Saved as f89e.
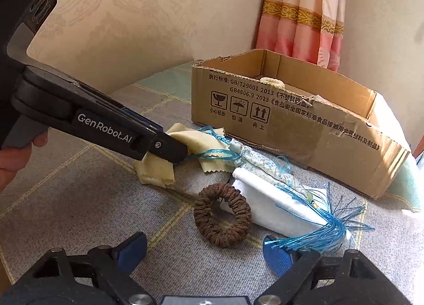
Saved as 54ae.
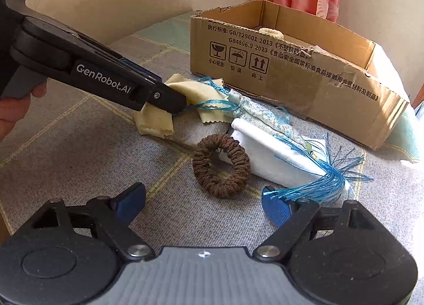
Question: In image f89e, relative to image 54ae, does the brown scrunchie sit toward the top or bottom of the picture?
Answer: Bottom.

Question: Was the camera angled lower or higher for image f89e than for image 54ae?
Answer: Higher.

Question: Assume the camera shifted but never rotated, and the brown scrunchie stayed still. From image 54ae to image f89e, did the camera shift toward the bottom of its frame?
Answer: No.

